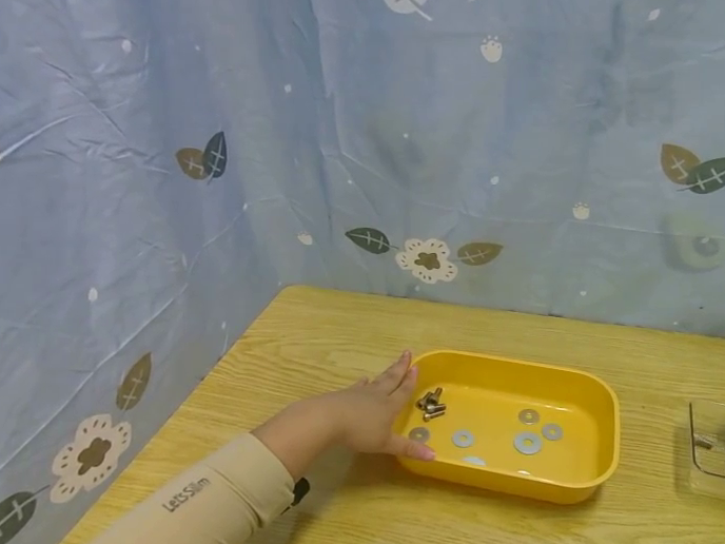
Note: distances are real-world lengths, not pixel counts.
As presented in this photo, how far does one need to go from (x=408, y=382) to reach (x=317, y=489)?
6.10 inches

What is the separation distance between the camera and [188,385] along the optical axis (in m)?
0.659

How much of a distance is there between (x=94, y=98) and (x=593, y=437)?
59.3 centimetres

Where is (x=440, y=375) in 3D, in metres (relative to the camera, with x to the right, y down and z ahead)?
(0.097, 0.146, 0.609)

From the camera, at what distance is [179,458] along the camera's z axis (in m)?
0.586

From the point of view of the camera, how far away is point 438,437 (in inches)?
21.37

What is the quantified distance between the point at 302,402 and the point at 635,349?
0.465m

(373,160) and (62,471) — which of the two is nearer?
(62,471)

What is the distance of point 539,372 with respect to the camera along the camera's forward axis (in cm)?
59.3

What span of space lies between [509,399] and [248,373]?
0.345m

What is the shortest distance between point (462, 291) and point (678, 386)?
336mm

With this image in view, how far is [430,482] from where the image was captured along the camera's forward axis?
0.497 meters

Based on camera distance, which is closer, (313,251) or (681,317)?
(681,317)

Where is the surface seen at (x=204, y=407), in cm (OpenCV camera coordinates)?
(-18.9, 18.6, 64.7)

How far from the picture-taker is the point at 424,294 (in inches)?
30.41

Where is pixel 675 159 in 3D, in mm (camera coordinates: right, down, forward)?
(340, -139, 493)

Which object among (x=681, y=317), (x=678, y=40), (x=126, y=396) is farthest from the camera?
(x=681, y=317)

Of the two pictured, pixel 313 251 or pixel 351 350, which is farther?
pixel 313 251

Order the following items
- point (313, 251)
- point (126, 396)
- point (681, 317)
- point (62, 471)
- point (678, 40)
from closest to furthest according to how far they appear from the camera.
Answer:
point (678, 40) → point (62, 471) → point (126, 396) → point (681, 317) → point (313, 251)

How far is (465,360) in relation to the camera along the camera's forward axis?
0.615m

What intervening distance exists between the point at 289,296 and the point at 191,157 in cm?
28.4

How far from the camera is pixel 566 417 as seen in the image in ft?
1.753

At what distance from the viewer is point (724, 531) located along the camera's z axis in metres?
0.398
